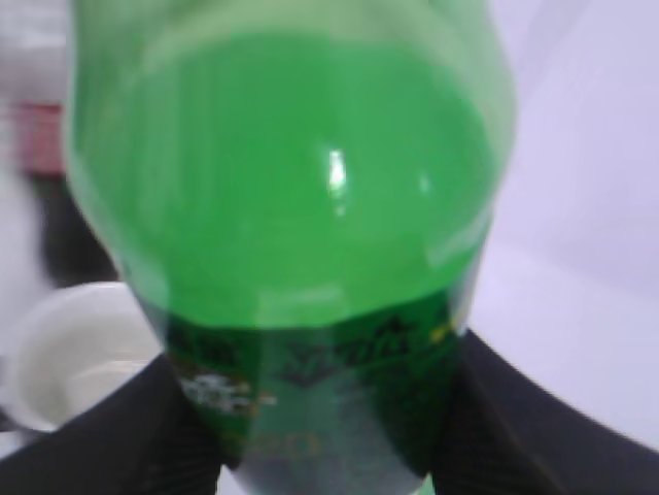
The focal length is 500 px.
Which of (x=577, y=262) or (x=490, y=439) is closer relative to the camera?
(x=490, y=439)

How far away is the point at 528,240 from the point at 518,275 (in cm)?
4.3

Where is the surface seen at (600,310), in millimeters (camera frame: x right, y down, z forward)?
(199, 61, 377)

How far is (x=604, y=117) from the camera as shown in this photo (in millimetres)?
365

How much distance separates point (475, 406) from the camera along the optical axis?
0.075 meters

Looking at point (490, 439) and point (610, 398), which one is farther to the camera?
point (610, 398)

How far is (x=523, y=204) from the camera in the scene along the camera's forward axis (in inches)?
17.11

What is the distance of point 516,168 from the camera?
1.352ft

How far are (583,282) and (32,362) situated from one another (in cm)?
36.9

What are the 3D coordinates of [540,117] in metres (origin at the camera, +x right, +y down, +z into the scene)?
(0.155, -0.083, 0.379)

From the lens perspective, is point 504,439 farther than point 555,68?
No

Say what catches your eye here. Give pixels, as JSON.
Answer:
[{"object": "green bottle", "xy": [289, 186]}]

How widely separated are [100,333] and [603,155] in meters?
0.361

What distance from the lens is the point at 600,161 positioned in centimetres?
38.8

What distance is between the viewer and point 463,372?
8.4 centimetres

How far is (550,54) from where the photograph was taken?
0.348m

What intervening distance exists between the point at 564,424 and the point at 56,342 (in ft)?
0.754

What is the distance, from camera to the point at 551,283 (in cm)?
39.1
